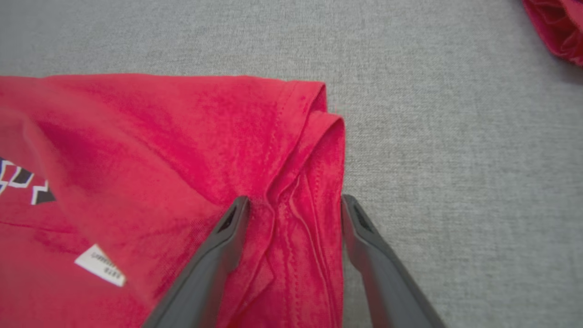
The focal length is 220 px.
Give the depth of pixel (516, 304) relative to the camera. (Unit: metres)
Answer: 0.078 m
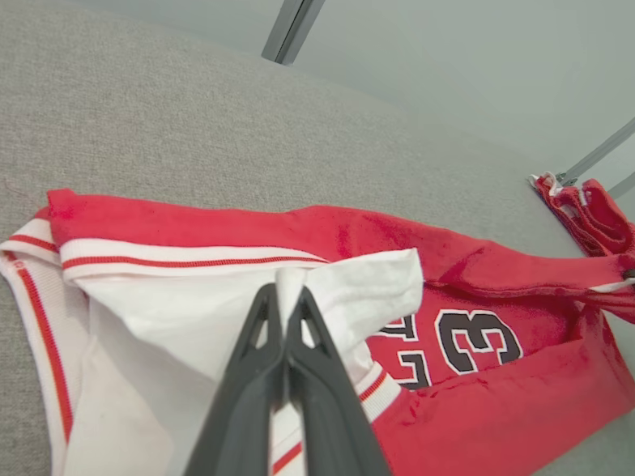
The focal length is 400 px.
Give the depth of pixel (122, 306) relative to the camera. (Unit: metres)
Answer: 0.130 m
